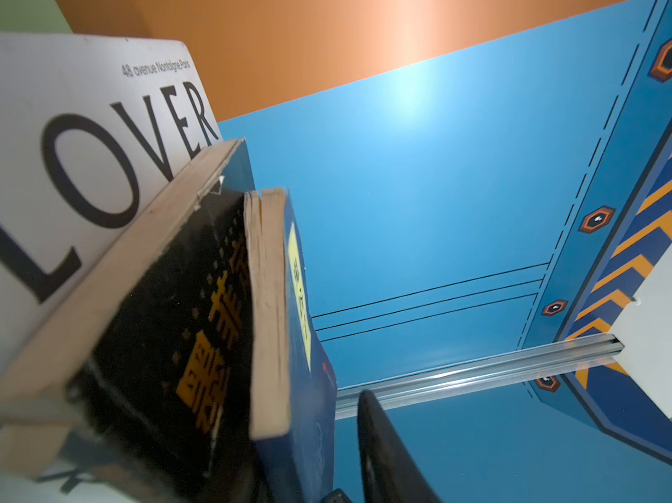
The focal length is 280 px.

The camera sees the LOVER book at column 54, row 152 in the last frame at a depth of 7 centimeters.
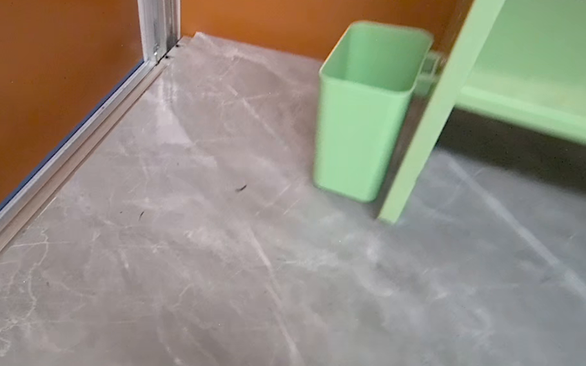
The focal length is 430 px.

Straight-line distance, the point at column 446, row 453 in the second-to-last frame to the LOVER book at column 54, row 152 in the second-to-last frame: 70 centimeters.
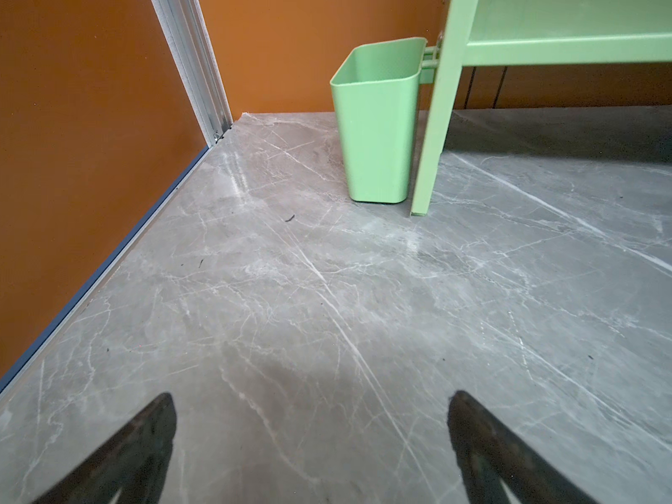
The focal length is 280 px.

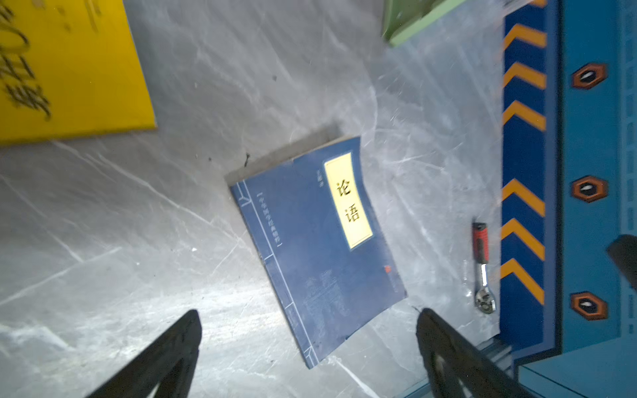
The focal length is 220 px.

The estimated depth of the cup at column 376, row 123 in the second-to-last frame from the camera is 20 centimeters.
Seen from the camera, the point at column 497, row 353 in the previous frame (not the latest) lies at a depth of 18 centimeters.
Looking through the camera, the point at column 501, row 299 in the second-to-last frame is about 20 centimeters away.
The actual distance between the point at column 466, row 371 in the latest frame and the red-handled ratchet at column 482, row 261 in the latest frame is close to 41 centimeters.
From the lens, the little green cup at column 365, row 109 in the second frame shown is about 31 centimeters away.
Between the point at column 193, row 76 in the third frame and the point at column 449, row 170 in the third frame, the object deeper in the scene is the point at column 193, row 76 in the third frame.
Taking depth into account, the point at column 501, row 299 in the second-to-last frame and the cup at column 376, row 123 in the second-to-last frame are 14 centimeters apart.
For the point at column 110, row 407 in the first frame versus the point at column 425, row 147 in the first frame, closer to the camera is the point at column 110, row 407 in the first frame.
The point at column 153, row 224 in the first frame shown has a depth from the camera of 9 centimeters.
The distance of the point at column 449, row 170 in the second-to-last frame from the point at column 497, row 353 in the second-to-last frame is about 18 centimeters.
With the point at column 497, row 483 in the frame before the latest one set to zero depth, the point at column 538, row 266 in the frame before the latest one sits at 13 centimeters.
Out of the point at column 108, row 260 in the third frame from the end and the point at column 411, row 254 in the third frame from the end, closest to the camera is the point at column 108, row 260 in the third frame from the end.
